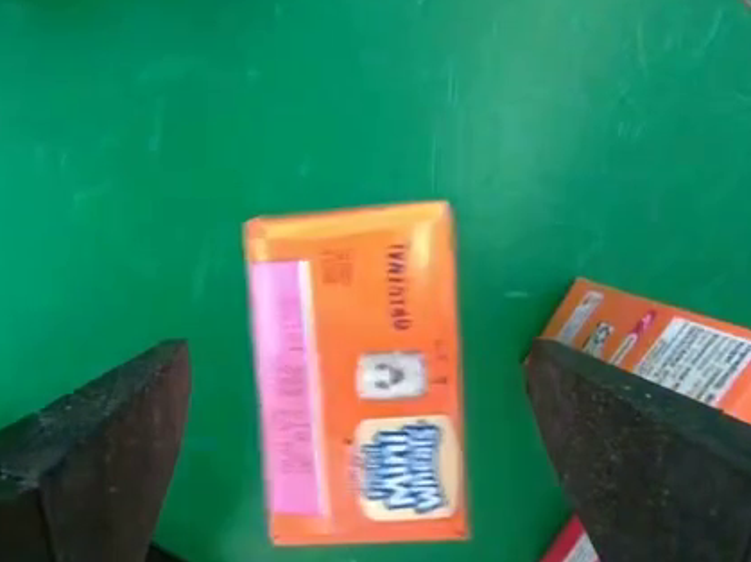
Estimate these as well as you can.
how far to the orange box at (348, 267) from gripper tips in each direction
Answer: Left by 0.1 inches, up by 0.6 inches, forward by 0.5 inches.
